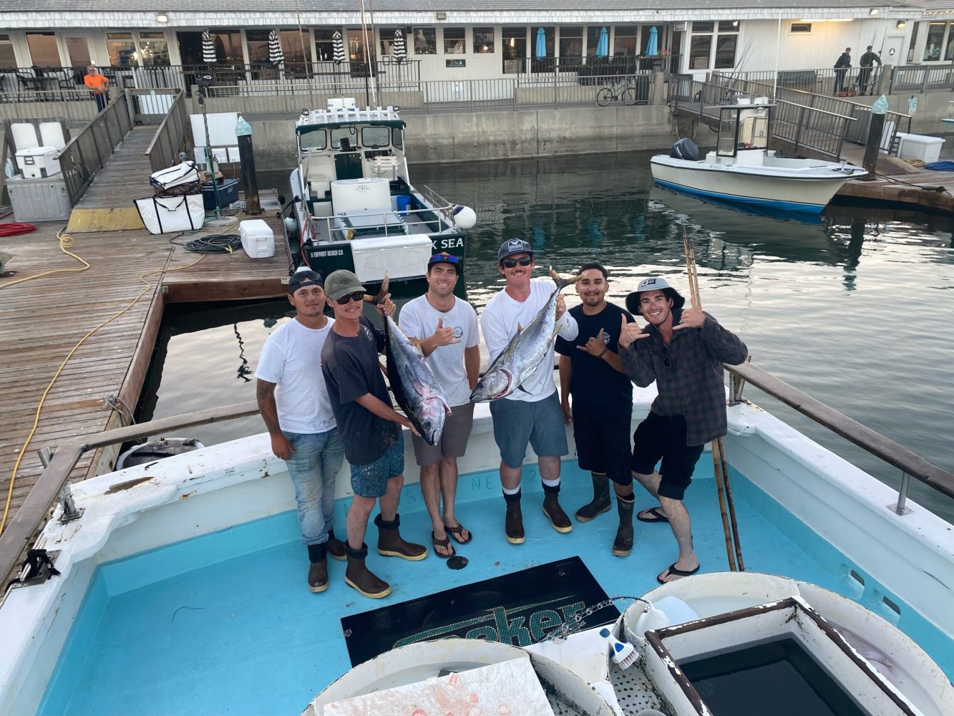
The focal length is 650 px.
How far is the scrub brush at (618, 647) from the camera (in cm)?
217.0
